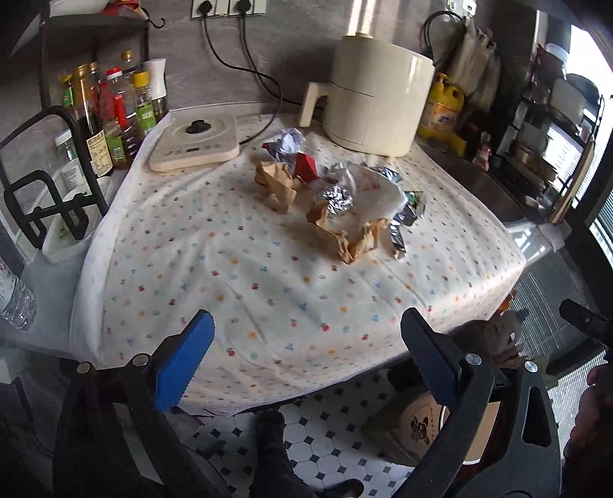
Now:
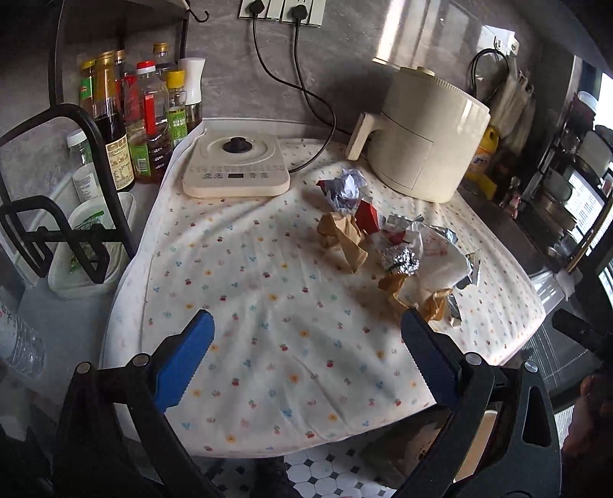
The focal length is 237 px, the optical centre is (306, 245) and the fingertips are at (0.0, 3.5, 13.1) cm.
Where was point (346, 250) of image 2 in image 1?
[276, 191]
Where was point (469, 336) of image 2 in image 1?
[420, 270]
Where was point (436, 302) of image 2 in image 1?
[366, 229]
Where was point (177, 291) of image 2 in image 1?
[138, 239]
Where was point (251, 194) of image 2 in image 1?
[205, 161]
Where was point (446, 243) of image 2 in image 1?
[377, 177]
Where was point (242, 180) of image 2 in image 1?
[197, 152]
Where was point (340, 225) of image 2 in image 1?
[268, 170]
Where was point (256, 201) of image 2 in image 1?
[210, 168]
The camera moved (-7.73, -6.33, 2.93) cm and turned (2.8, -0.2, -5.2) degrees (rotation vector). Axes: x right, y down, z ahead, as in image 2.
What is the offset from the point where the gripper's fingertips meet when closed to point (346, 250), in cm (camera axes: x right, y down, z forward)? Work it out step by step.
Same point in image 1: (276, 191)
Lens distortion: small
Without the rotation = (276, 191) rotated by (-2.8, 0.2, 5.2) degrees = (282, 201)
Shift in x = 282 - 346 = -64 px
Pixels from centre = 282 - 306 = -24 px
Depth = (focal length · move right - pixels from centre · move ahead) / shift = (237 · (-7.73) - (-24) · 2.93) / (-64) = (-1832.01 - (-70.32)) / (-64) = -1761.69 / (-64) = 27.5 cm
Right of the camera = (x - centre x) · depth / focal length = (346 - 306) · 27.5 / 237 = 4.6 cm
Down from the camera = (y - centre y) · depth / focal length = (250 - 245) · 27.5 / 237 = 0.6 cm
Offset = (right, down, depth) - fingertips = (4.6, 0.6, 27.5) - (0.0, 3.5, 13.1) = (4.6, -2.9, 14.4) cm
Between the fingers? no
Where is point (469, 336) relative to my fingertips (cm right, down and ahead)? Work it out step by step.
Same point in image 1: (420, 270)
Lens distortion: too large to triangulate
Depth ≈ 24.1 cm
Right of the camera ≈ 21.8 cm
Down from the camera ≈ 12.2 cm
Offset = (right, down, depth) - fingertips = (21.8, 12.2, 24.1) - (0.0, 3.5, 13.1) = (21.8, 8.7, 11.0) cm
Between the fingers? no
